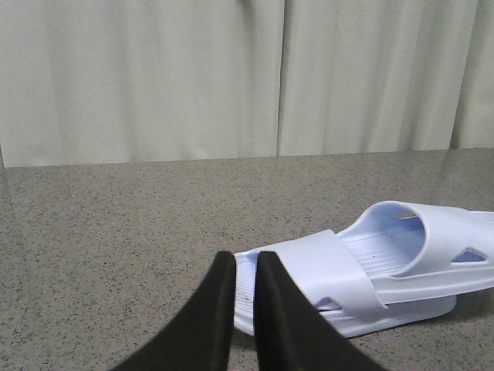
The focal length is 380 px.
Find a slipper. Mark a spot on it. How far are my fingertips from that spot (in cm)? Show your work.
Where the fingertips would meet: at (246, 278), depth ≈ 11.6 cm
Slipper: at (391, 270), depth ≈ 31.8 cm
Forward = object depth - fingertip depth = 31.8 - 11.6 = 20.2 cm
Right of the fingertips ≈ 12.0 cm
Down from the fingertips ≈ 5.0 cm
Straight-line distance = sqrt(forward^2 + right^2 + down^2) = sqrt(20.2^2 + 12.0^2 + 5.0^2) = 24.0 cm
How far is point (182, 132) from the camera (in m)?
0.63
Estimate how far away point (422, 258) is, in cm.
28.5
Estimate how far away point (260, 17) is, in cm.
59.2
